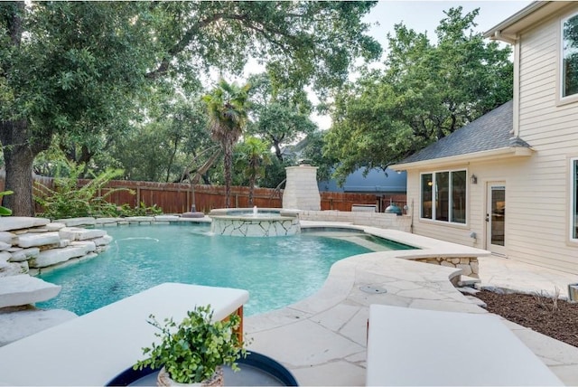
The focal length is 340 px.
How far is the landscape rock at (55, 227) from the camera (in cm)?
643.6
